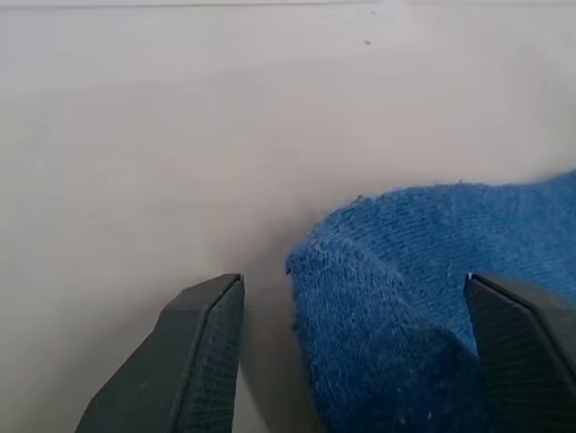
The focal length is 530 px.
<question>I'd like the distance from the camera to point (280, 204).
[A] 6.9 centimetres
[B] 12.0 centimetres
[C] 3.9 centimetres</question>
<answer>[B]</answer>
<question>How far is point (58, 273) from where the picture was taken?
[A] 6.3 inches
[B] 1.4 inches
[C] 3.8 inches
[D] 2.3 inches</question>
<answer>[C]</answer>
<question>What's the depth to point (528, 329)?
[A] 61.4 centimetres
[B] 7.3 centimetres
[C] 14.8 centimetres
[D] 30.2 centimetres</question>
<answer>[B]</answer>
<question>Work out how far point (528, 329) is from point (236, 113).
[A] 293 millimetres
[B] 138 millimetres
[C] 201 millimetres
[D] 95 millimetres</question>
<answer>[D]</answer>
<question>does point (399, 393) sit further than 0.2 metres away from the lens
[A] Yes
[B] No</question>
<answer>[B]</answer>
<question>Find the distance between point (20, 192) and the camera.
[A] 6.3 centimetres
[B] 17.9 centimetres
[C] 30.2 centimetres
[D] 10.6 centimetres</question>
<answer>[D]</answer>
